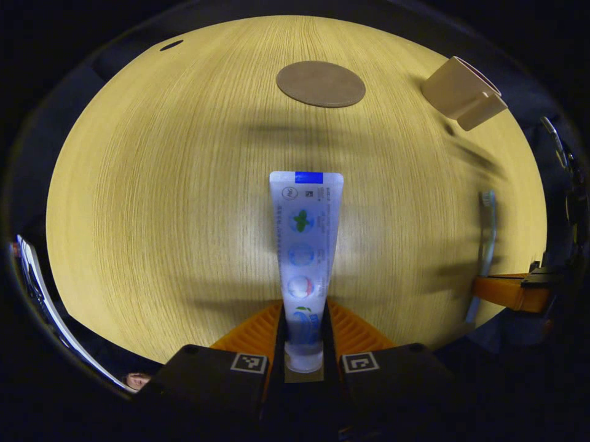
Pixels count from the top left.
<question>Based on this photo, what's the distance between the surface at (205, 213) and the surface at (302, 212)? (Unit: millimetres) A rough figure will do. Digits only.</question>
<answer>82</answer>
<question>Which lies at the greater depth: the surface at (302, 212) or the surface at (250, 295)?</question>
<answer>surface at (250, 295)</answer>
<question>Estimate how far from the lens the surface at (171, 155) is. (Unit: millimetres) A rough figure will do. Digits only.</question>
<answer>133</answer>
<question>Tell me how far into the scene the surface at (205, 213) sits, measured from the camera. (Unit: millimetres) A rough figure will do. Digits only.</question>
<answer>134</answer>
